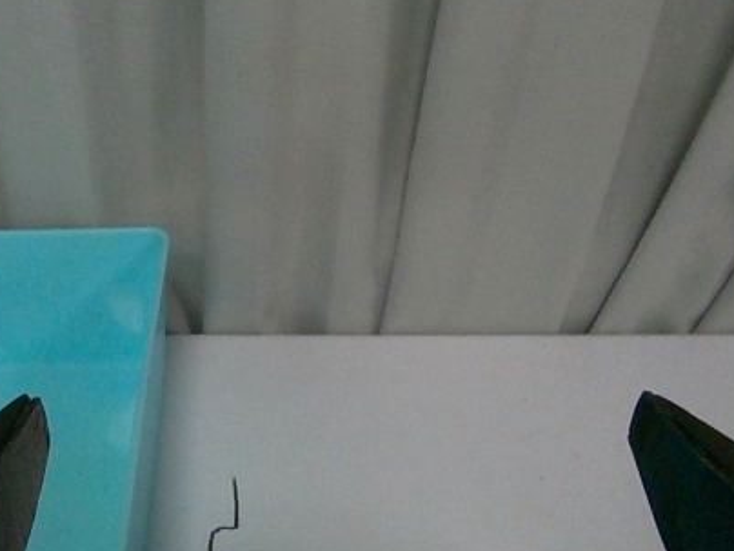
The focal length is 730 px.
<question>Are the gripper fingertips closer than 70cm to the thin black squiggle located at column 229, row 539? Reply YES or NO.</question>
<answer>YES</answer>
